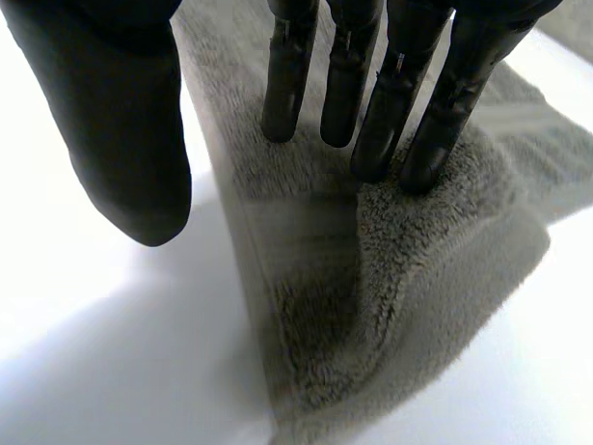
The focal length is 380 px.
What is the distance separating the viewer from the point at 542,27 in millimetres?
609

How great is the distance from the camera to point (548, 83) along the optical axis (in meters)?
0.478

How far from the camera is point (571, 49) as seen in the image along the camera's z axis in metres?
0.594

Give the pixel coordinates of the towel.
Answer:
(371,268)

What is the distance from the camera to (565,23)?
590 millimetres
